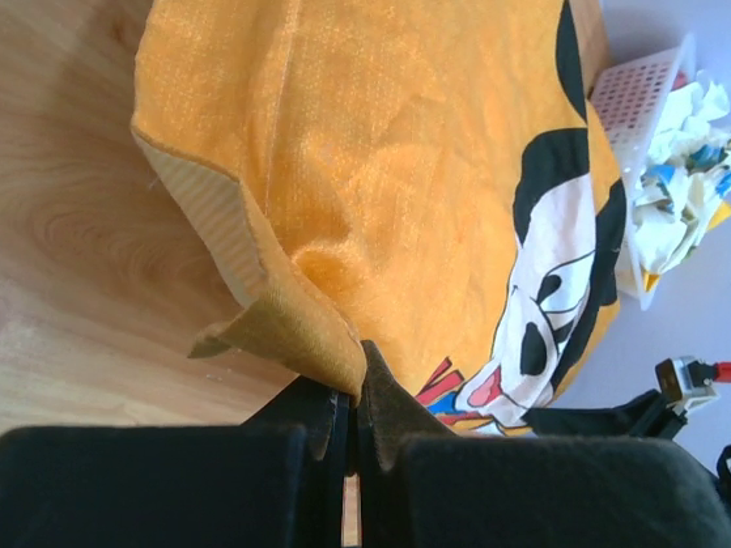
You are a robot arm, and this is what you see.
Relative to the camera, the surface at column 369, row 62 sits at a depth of 259 millimetres.
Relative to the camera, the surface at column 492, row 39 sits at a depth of 334 millimetres.
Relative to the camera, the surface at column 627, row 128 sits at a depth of 622 millimetres.
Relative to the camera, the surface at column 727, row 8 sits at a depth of 607 millimetres.
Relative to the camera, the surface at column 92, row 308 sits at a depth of 250 millimetres.
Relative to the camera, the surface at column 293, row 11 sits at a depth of 226 millimetres.
